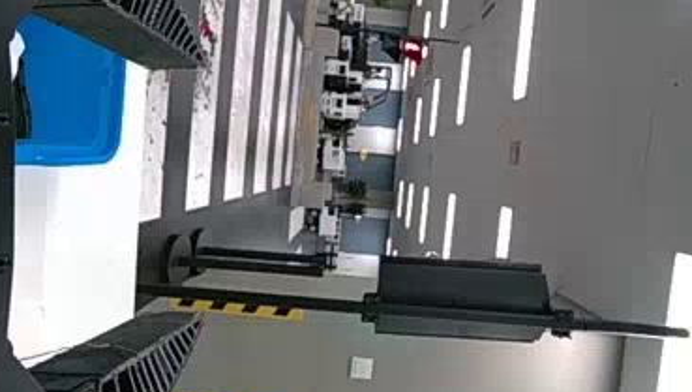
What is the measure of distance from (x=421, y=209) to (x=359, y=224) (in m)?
2.23

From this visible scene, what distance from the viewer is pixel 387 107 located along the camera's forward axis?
10.29m

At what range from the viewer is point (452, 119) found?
667.0 cm

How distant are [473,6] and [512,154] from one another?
3047 millimetres

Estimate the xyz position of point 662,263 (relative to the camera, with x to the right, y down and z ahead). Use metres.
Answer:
(1.631, 0.348, 2.038)

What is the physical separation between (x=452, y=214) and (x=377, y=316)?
4813 millimetres

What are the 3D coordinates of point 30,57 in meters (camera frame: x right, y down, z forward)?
(-0.236, -0.104, 0.306)

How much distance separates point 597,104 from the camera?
2.72m

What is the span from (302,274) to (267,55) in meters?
2.54

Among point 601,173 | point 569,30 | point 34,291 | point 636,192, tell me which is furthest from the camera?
point 569,30

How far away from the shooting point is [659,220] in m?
2.09

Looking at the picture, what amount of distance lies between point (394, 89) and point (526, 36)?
6373 mm

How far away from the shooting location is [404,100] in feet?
33.55

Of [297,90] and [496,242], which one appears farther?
[297,90]

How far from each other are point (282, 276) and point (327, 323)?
0.43 m

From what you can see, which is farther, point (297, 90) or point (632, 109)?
point (297, 90)

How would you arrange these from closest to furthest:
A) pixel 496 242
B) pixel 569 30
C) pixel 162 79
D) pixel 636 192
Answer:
pixel 162 79 < pixel 636 192 < pixel 569 30 < pixel 496 242

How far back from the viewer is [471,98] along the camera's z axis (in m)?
5.71

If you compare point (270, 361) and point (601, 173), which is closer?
point (270, 361)

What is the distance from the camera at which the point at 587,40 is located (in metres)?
2.90

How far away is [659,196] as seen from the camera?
2.10 m

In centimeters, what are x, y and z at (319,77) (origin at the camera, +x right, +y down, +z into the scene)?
(-42.0, -190.9, 652.7)

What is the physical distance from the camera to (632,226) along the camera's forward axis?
2.29 m
